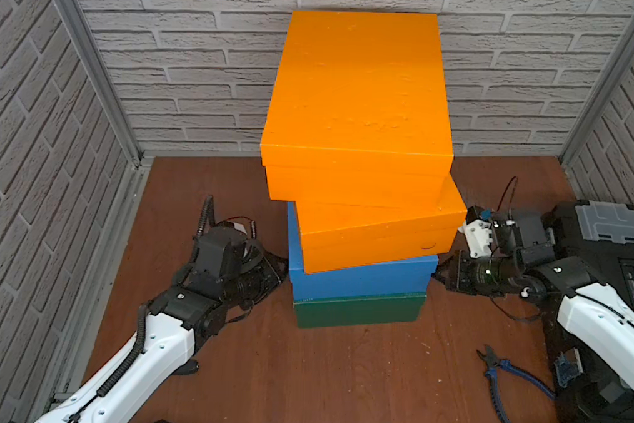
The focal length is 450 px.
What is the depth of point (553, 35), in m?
1.007
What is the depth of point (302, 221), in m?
0.655
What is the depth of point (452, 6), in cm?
95.3
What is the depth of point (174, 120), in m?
1.187
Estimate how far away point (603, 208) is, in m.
0.898
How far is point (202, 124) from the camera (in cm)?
119.1
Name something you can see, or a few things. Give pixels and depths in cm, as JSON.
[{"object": "blue handled pliers", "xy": [493, 362], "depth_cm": 87.2}]
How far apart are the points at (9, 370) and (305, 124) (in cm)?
68.1
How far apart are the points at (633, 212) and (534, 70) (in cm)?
39.7
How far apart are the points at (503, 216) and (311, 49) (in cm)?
38.8
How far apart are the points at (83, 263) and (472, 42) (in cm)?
101.5
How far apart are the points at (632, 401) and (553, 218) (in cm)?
35.9
